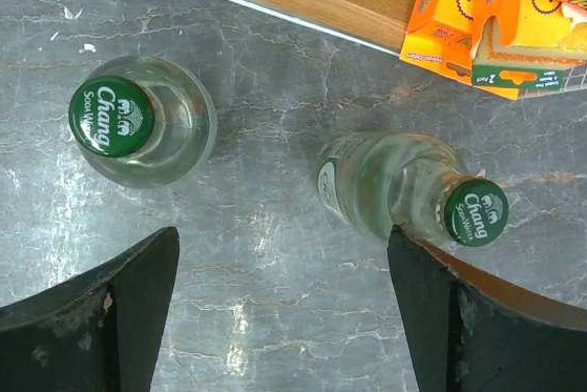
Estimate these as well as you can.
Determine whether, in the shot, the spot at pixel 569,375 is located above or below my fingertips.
Below.
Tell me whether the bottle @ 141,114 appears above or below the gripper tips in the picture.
Above.
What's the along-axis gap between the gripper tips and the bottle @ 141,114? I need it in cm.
About 2.3cm.
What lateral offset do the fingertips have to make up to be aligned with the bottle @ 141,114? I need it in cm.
4.5cm to the left.
